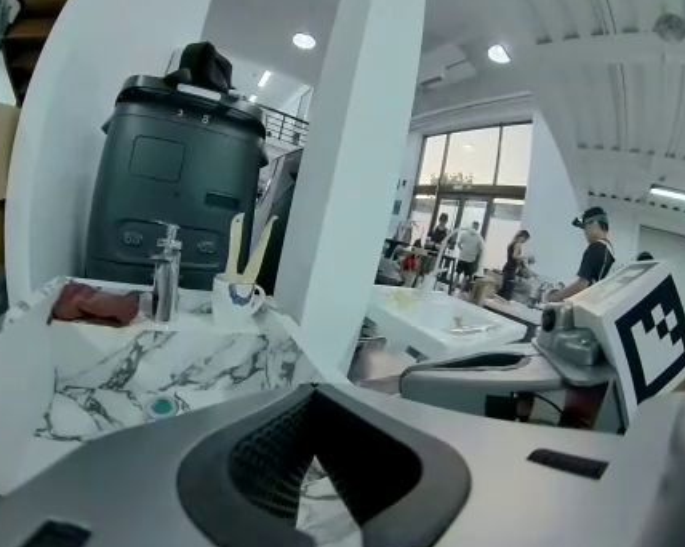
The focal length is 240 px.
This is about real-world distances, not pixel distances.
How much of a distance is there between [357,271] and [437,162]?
22.785 ft

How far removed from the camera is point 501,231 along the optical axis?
5.13 meters

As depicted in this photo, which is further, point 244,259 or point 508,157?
point 508,157

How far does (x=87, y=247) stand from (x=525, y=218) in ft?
20.57

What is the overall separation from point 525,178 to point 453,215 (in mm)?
1958

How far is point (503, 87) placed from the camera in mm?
4119

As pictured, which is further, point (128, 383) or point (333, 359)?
point (333, 359)

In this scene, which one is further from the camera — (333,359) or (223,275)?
(333,359)

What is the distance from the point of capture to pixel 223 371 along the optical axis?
413 mm

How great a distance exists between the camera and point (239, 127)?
0.67 meters

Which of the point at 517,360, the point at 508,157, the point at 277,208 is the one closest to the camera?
the point at 517,360

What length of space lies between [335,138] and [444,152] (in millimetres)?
6953

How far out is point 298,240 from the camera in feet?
2.21

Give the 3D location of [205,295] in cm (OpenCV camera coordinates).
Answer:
(-28.1, 4.6, 44.9)

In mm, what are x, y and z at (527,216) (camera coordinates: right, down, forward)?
(3936, -1169, 4495)

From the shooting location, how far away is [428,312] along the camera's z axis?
98.2 cm

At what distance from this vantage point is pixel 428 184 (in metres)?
6.55

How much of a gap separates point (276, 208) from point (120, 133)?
735 millimetres

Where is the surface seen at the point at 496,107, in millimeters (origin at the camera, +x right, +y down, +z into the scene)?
(3772, -3861, 4642)

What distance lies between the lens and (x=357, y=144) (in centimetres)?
55.8

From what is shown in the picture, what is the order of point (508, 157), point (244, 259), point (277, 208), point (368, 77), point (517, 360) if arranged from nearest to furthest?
point (517, 360) → point (368, 77) → point (244, 259) → point (277, 208) → point (508, 157)

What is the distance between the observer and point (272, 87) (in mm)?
5057

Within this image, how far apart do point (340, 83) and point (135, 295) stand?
0.71 metres
